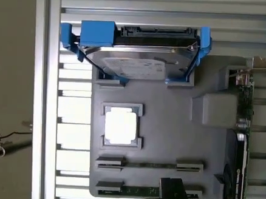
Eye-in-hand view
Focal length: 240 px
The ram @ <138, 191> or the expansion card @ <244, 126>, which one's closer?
I'd say the expansion card.
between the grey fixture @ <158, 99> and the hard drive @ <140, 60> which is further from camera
The grey fixture, it's more distant.
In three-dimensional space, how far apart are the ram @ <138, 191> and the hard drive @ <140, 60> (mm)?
The distance is about 192 millimeters.
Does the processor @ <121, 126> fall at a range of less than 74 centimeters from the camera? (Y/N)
Y
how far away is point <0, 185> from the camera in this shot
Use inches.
Around 48.8 inches.
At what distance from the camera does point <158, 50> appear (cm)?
It's roughly 19.5 centimeters from the lens.
